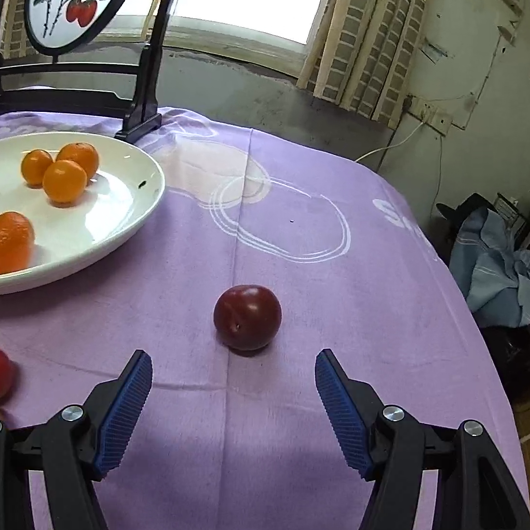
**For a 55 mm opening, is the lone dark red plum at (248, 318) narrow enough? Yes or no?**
yes

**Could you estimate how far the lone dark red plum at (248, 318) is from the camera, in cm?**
15.7

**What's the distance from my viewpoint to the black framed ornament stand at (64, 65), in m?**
0.306

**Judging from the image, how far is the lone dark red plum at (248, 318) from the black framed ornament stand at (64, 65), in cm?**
45.5

